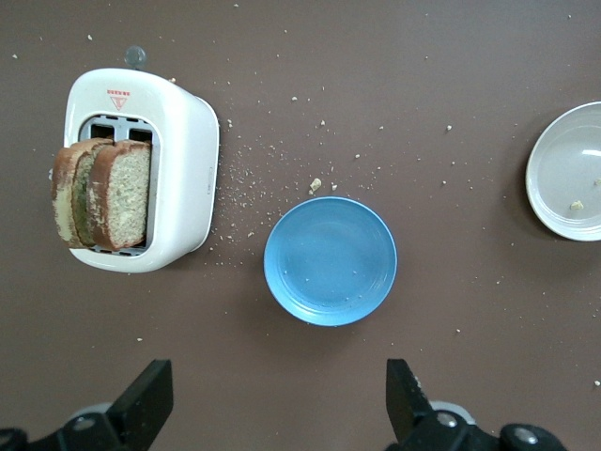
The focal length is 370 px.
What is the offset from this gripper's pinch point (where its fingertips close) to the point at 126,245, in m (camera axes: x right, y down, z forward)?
(-0.171, -0.046, 0.207)

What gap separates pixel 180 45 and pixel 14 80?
9.96 inches

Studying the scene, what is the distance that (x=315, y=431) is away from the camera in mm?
612

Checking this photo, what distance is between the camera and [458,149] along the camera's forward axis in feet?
1.757

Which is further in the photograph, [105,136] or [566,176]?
[566,176]

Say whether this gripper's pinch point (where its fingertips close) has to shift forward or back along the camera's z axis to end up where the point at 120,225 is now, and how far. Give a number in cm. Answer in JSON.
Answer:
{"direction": "forward", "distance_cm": 19.0}

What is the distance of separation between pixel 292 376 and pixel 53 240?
0.439 metres

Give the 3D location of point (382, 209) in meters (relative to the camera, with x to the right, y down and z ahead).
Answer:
(0.120, -0.030, 0.552)

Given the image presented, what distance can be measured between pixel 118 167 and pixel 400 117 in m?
0.384

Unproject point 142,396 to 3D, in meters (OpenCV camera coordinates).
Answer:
(-0.055, 0.057, 0.123)

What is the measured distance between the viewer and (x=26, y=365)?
602 mm

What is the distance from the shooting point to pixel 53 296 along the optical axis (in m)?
0.582

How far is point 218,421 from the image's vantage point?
0.613 metres

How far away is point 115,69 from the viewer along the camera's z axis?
381 millimetres

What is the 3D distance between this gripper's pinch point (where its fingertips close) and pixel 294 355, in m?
0.450

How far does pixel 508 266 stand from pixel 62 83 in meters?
0.728

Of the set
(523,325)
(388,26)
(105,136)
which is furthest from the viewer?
(523,325)

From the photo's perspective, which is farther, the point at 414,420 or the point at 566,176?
the point at 566,176

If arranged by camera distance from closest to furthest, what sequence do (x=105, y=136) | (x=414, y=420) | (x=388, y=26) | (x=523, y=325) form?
(x=414, y=420) < (x=105, y=136) < (x=388, y=26) < (x=523, y=325)

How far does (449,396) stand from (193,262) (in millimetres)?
470

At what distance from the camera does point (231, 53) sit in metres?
0.522

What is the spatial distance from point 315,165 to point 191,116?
0.198m

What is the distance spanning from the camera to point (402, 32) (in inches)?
20.20

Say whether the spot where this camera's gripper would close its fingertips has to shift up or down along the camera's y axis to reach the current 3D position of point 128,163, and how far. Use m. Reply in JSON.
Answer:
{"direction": "up", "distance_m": 0.127}

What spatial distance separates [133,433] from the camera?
117 mm

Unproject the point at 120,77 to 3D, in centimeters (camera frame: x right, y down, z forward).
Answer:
(-19.0, -15.8, 37.6)
